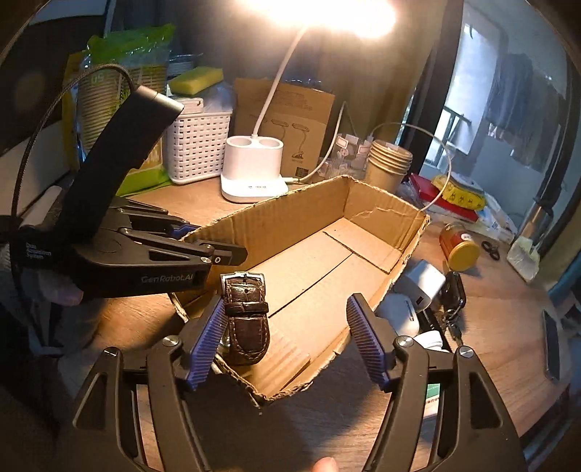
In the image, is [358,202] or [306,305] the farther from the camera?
[358,202]

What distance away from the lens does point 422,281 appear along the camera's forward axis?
212 mm

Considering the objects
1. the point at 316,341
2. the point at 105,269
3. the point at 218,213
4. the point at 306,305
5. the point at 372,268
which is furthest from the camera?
the point at 218,213

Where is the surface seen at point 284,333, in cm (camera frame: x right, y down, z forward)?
(-0.2, 7.9, 17.3)

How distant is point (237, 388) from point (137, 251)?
0.387ft

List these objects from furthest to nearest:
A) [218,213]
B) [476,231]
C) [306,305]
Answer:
[476,231] > [218,213] > [306,305]

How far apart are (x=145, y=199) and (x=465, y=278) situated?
0.507m

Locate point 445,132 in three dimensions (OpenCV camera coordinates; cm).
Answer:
(160.7, -106.5, 166.9)

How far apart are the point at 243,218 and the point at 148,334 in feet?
0.433

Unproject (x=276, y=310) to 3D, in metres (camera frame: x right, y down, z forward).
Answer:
(-0.009, 0.064, 0.190)

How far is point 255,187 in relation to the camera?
0.333 meters

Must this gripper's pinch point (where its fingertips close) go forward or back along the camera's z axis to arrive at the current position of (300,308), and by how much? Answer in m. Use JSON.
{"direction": "forward", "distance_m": 0.066}

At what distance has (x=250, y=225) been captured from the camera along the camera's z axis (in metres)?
0.199

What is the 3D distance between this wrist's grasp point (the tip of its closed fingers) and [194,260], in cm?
6.1

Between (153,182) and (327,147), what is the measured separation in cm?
30.6

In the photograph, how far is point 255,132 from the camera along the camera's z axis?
1.059ft

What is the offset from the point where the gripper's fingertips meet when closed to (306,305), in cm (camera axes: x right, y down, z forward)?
(1.7, 2.6, 6.8)

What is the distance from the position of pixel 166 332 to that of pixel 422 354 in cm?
18.1

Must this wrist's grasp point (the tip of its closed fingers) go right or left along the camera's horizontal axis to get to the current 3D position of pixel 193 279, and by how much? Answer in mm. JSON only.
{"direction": "left", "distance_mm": 57}

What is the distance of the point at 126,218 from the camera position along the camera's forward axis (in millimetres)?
128

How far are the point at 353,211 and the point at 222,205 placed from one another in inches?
7.18

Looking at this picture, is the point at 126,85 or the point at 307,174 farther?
the point at 307,174

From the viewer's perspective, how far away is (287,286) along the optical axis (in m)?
0.211

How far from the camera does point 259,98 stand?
305 millimetres

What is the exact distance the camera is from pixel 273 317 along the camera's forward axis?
0.183m

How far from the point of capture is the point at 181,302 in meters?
0.167

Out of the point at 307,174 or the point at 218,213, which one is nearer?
the point at 218,213
